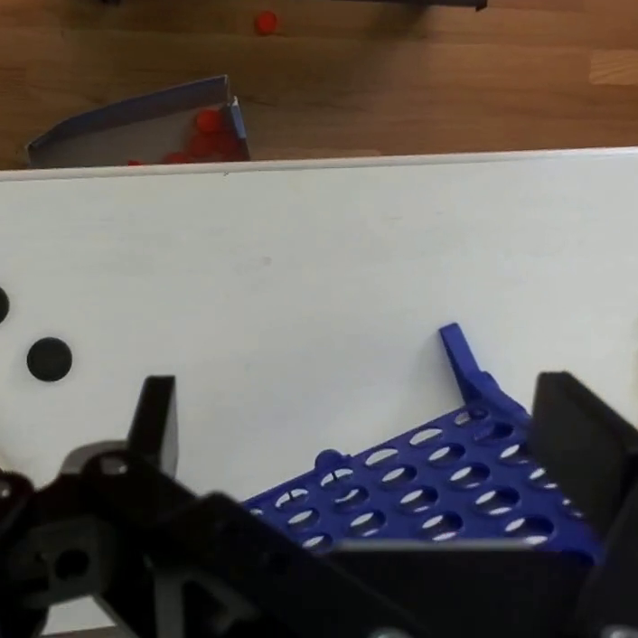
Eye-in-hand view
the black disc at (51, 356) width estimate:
3cm
